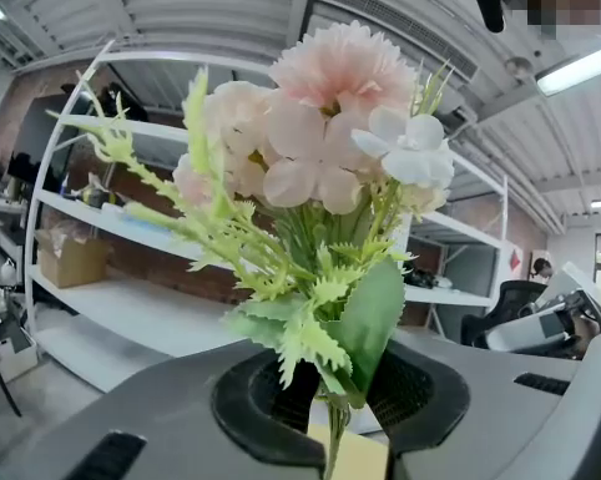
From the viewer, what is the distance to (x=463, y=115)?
3.572ft

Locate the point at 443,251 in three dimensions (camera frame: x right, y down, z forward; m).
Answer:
(1.372, 0.120, 1.509)

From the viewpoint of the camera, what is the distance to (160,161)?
114.4 cm

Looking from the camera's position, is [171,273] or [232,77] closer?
[232,77]

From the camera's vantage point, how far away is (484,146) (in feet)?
4.13

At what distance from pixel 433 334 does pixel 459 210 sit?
132.2 centimetres

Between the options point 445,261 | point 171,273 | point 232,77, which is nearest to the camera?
point 232,77

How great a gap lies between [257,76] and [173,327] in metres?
1.28

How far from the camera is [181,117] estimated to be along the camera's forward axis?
1.25 meters

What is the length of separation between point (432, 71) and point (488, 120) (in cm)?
82.4

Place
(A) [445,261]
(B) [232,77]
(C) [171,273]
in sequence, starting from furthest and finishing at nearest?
(A) [445,261] → (C) [171,273] → (B) [232,77]

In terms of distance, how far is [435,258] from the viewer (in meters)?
1.53

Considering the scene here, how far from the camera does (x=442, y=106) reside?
1.14 metres

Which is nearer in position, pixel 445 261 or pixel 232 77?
pixel 232 77

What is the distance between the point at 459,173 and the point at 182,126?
2.07 metres

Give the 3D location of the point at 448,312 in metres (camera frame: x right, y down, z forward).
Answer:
(1.322, 0.685, 1.344)

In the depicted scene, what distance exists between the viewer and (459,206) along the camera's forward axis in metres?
1.55

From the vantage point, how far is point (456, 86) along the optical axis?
92.5 cm

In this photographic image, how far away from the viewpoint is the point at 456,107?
3.546 feet

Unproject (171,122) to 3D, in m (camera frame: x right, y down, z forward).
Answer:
(-1.056, -0.907, 1.237)

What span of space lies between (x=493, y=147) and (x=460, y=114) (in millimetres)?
577

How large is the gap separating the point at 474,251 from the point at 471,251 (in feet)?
0.08
